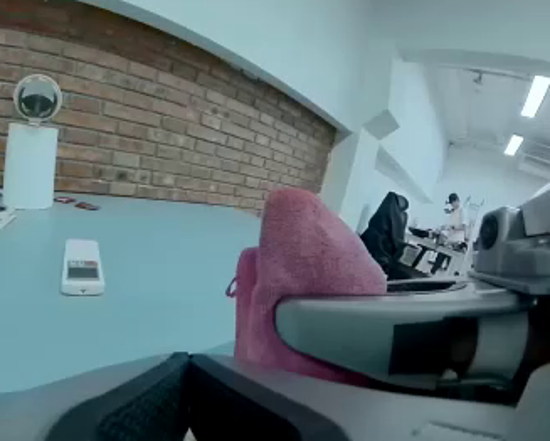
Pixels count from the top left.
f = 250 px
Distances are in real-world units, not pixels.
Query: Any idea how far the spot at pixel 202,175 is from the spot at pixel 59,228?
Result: about 77.7 cm
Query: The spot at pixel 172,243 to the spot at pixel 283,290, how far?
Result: about 47.2 cm
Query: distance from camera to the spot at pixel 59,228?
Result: about 40.3 cm
